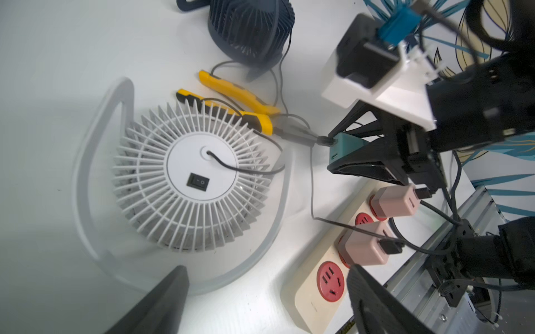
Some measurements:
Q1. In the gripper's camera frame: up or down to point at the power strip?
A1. Down.

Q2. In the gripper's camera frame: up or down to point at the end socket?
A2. Down.

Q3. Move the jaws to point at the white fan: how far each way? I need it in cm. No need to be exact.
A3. Left: 5cm / up: 1cm.

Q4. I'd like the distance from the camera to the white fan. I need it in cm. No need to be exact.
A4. 15cm.

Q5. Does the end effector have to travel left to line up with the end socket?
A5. No.

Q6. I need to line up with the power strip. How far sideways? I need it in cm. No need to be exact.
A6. Right: 4cm.

